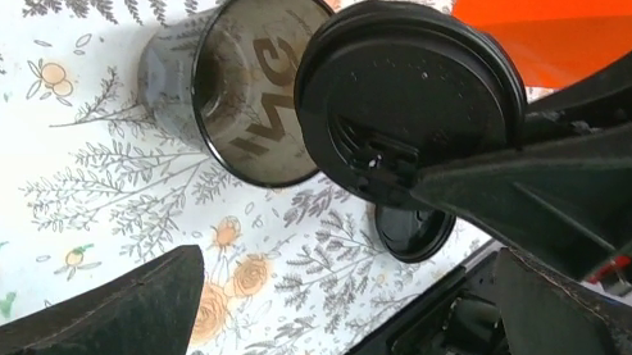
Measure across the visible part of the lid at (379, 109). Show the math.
True span ~ 8.1 cm
Opposite edges: (311, 156), (487, 37)
Apparent span = sqrt((487 - 311)**2 + (156 - 37)**2) = 212 px
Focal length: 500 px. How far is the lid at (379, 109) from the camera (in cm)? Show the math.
Distance = focal length * true span / apparent span = 500 * 8.1 / 212 = 19.1 cm
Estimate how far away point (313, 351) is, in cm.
40.3
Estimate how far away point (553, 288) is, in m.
0.109
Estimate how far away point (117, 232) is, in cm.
27.4
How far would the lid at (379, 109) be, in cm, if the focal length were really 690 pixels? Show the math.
Distance = focal length * true span / apparent span = 690 * 8.1 / 212 = 26.4 cm
